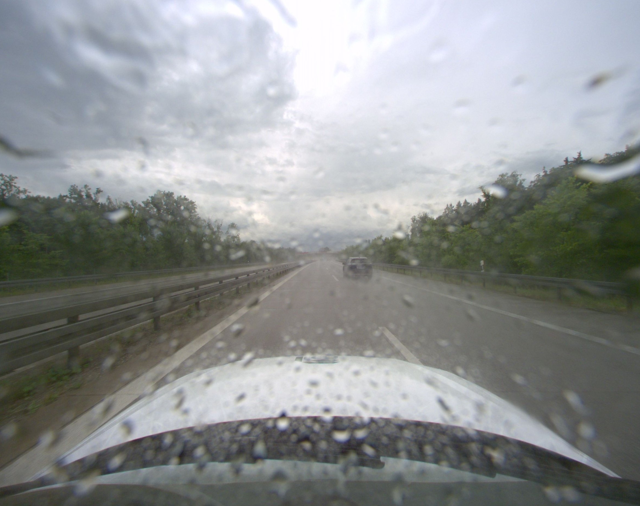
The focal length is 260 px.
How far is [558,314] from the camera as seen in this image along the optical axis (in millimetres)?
6953

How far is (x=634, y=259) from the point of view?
9853 millimetres

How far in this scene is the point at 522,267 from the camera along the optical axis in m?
14.9

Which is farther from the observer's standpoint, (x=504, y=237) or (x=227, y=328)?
(x=504, y=237)

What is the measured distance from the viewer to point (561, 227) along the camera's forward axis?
12946mm

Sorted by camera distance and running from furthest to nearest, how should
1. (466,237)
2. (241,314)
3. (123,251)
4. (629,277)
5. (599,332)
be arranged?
1. (123,251)
2. (466,237)
3. (629,277)
4. (241,314)
5. (599,332)

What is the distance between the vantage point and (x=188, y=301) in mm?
6759

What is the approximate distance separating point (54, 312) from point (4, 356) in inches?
32.4

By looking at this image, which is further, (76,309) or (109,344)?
(109,344)

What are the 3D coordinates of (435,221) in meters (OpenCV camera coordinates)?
(11.26, -3.03, 26.16)

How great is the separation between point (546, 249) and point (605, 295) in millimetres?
4483

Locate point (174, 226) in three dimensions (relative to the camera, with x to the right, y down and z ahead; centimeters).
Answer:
(-1945, -338, 3467)

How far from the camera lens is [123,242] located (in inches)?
1007

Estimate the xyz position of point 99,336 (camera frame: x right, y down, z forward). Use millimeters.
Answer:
(-3255, 1209, 3791)

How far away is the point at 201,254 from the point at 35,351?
43.0m

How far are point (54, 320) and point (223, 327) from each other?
2.84m

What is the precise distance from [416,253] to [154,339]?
95.4ft

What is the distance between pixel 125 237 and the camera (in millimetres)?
27039

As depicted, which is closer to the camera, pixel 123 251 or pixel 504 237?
pixel 504 237

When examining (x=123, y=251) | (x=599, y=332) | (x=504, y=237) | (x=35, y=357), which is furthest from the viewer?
(x=123, y=251)

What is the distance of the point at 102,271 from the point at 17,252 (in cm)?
587

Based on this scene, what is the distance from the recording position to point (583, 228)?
11.2 m

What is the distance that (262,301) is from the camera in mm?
9270
